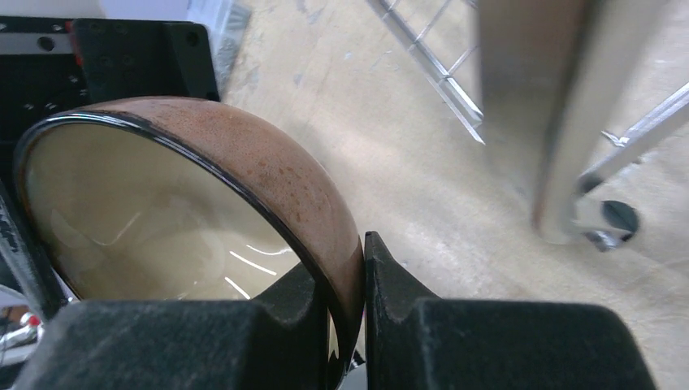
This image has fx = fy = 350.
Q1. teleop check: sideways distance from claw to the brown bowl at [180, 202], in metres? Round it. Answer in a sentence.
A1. In the left-right direction, the brown bowl at [180, 202] is displaced from the claw by 0.08 m left.

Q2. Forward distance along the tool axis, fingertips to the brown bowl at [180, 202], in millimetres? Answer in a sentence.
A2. The gripper's remaining advance to be level with the brown bowl at [180, 202] is 21 mm.

